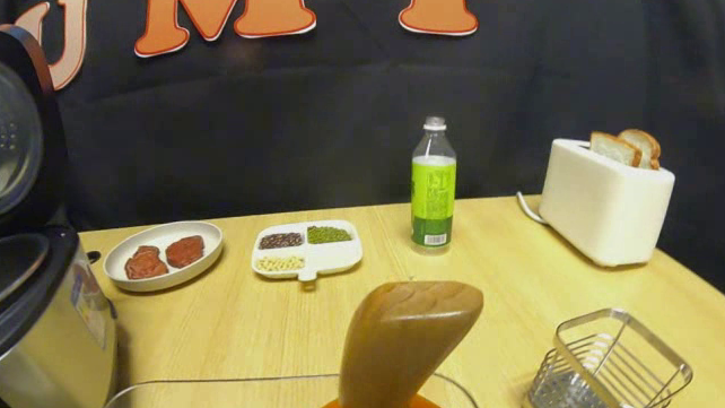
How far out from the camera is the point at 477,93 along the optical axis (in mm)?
678

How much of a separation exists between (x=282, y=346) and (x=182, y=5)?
67.7 centimetres

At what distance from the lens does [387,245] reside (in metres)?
0.547

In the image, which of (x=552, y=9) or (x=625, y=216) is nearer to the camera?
(x=625, y=216)

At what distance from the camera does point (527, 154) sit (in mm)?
738

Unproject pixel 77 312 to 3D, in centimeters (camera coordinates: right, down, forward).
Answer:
(-23.5, 9.2, 21.6)

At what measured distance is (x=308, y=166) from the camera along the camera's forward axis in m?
0.700

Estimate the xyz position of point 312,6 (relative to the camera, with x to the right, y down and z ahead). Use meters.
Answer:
(-0.094, -0.417, 0.576)

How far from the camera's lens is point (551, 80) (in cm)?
67.8

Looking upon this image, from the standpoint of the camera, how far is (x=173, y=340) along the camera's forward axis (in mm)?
343

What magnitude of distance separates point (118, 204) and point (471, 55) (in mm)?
818

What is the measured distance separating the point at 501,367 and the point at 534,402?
72 mm

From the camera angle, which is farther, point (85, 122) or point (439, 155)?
point (85, 122)

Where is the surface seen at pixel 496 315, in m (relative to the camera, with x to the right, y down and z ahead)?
(0.148, 0.137, 0.363)

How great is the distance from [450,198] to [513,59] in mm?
419

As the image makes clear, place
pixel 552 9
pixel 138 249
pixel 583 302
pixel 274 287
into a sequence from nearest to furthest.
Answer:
1. pixel 583 302
2. pixel 274 287
3. pixel 138 249
4. pixel 552 9

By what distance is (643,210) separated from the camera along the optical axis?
38.1cm

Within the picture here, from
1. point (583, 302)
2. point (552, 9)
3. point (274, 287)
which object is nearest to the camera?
point (583, 302)

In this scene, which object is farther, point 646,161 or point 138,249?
point 138,249

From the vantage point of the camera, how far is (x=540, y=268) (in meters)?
0.453

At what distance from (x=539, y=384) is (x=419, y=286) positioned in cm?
20.9

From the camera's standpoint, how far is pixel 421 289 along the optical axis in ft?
0.295

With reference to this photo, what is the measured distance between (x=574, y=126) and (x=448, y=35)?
0.370 m
